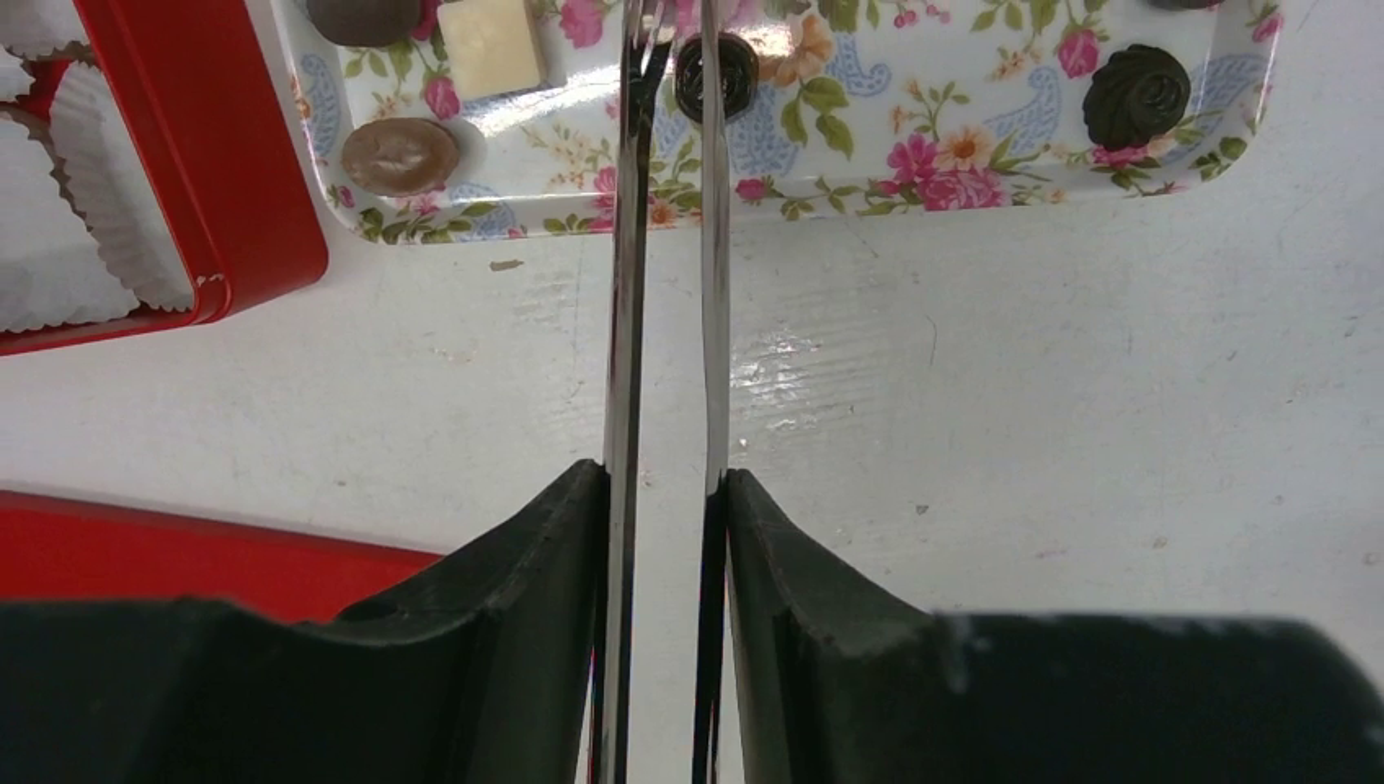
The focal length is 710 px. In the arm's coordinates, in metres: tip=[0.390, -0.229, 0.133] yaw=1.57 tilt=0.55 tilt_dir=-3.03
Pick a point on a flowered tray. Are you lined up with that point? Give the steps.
Flowered tray: pixel (914, 113)
Spot straight below the gripper: (700, 339)
Error right in the picture ≈ 0.068 m
Error up in the picture ≈ 0.078 m
Picture right, in the arm's axes = (cos(yaw), sin(yaw)) = (cos(1.57), sin(1.57)) = (0.001, 1.000)
Picture up, in the arm's axes = (-sin(yaw), cos(yaw)) = (-1.000, 0.001)
Move = error right * picture right + error up * picture up = 0.068 * (0.001, 1.000) + 0.078 * (-1.000, 0.001) = (-0.078, 0.068) m
Goal = tip + move = (0.390, -0.229) + (-0.078, 0.068) = (0.312, -0.161) m
Distance to move = sqrt((-0.078)^2 + 0.068^2) = 0.103 m
Lined up (within 0.02 m)? 0.103 >= 0.02, so no
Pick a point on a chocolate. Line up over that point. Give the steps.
Chocolate: pixel (400, 154)
Spot straight below the gripper: (700, 339)
Error right in the picture ≈ -0.095 m
Error up in the picture ≈ 0.065 m
Picture right, in the arm's axes = (cos(yaw), sin(yaw)) = (cos(1.57), sin(1.57)) = (0.001, 1.000)
Picture up, in the arm's axes = (-sin(yaw), cos(yaw)) = (-1.000, 0.001)
Move = error right * picture right + error up * picture up = -0.095 * (0.001, 1.000) + 0.065 * (-1.000, 0.001) = (-0.065, -0.095) m
Goal = tip + move = (0.390, -0.229) + (-0.065, -0.095) = (0.325, -0.324) m
Distance to move = sqrt((-0.065)^2 + (-0.095)^2) = 0.115 m
Lined up before moving (within 0.02 m)? 0.115 >= 0.02, so no
